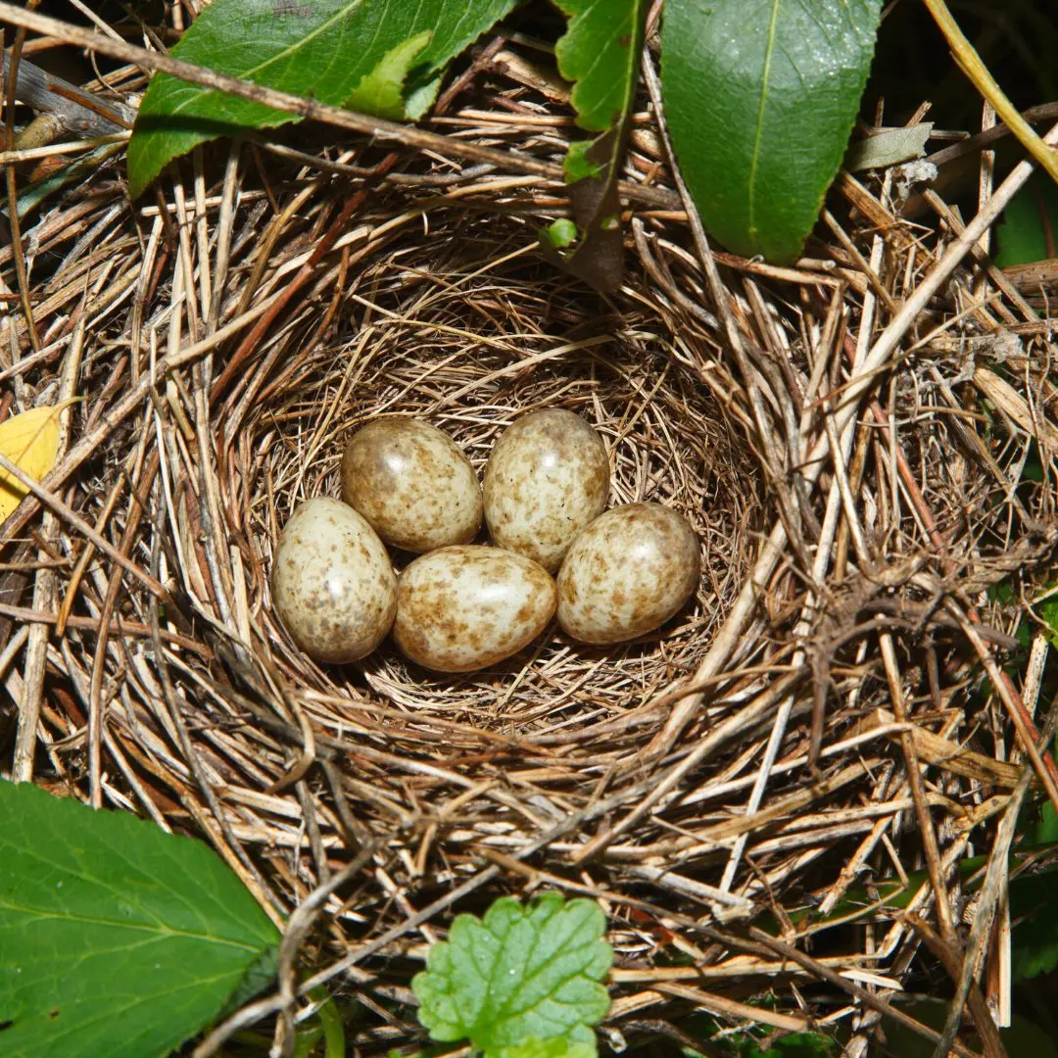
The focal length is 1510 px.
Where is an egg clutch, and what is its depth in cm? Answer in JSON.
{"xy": [465, 573], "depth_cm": 19.4}
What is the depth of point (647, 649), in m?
0.20
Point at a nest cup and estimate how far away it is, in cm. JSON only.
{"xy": [471, 385], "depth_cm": 20.7}
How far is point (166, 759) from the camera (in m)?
0.17
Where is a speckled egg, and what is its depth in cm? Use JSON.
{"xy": [333, 582], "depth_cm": 18.7}
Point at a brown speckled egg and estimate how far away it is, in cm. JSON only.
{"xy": [470, 606], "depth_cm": 19.2}
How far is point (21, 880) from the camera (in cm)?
16.2
